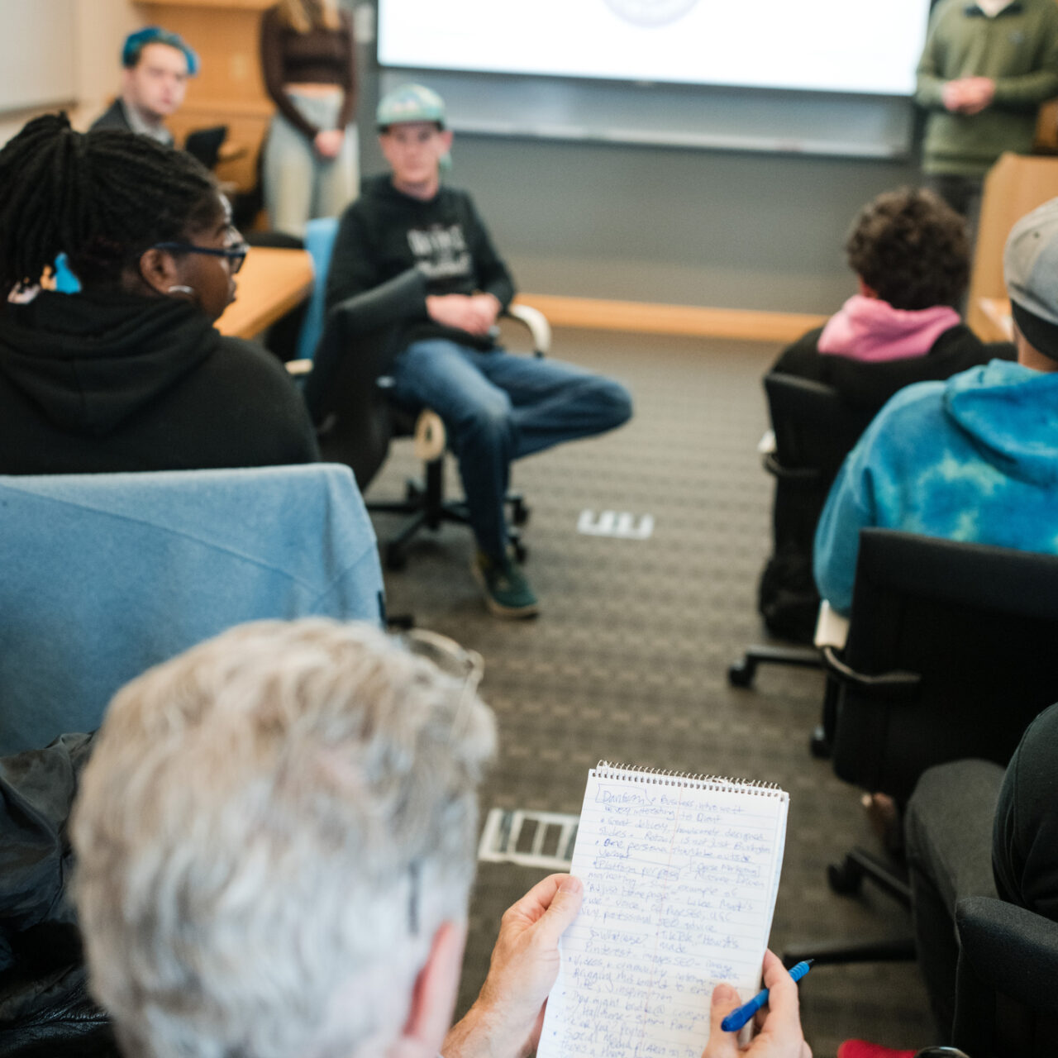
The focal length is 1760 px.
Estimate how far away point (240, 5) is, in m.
6.487
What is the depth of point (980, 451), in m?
3.142
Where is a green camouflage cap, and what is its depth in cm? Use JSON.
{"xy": [411, 106], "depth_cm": 451.4}
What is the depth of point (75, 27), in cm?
616.9
